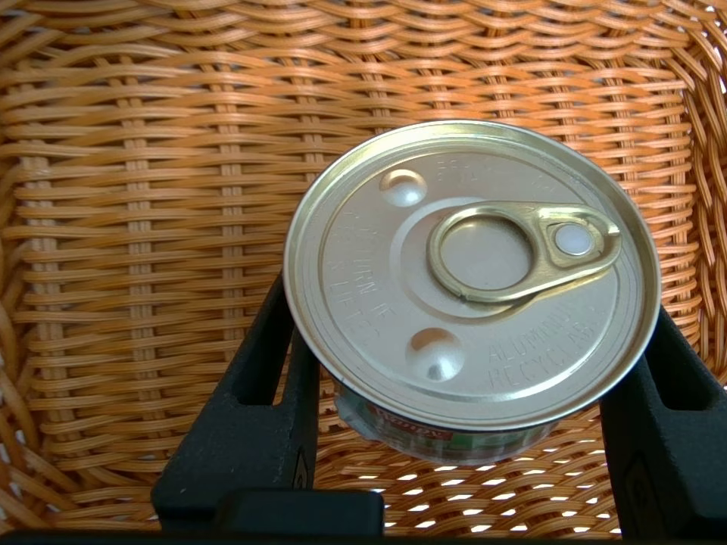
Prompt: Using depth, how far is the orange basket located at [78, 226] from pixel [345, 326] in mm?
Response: Looks like 92 mm.

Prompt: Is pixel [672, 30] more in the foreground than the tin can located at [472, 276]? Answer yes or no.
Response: no

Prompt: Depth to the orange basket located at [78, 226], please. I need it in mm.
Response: Depth: 139 mm.

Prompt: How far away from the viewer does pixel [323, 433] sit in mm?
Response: It's about 151 mm away.

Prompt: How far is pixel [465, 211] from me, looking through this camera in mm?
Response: It's 95 mm away.

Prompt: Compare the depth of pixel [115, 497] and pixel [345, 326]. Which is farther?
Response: That's pixel [115, 497].

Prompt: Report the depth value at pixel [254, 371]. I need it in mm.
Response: Around 96 mm.

